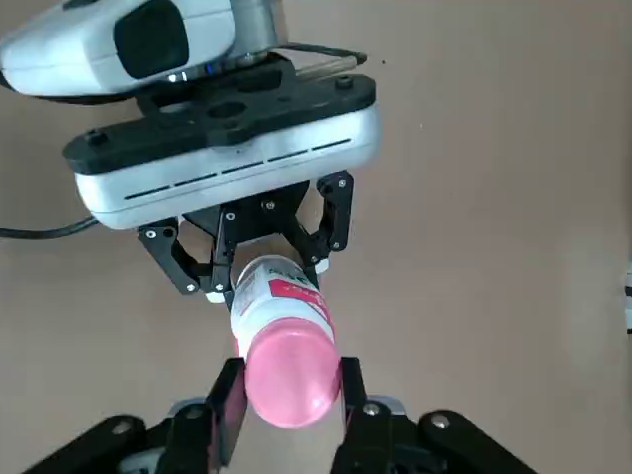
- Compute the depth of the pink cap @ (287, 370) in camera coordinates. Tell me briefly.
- The depth is 14.4 cm.
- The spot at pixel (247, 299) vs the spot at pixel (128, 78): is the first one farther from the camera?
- Yes.
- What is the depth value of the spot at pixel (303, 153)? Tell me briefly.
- Looks like 12.6 cm.
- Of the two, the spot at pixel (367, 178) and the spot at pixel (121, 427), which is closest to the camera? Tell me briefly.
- The nearer one is the spot at pixel (121, 427).
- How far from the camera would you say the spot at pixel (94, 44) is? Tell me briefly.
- Its depth is about 9.9 cm.
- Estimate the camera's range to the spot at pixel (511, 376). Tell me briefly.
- 38.6 cm from the camera.
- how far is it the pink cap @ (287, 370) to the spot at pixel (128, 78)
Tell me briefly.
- I get 10.9 cm.
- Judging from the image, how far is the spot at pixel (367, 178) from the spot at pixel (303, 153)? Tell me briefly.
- The distance is about 23.9 cm.
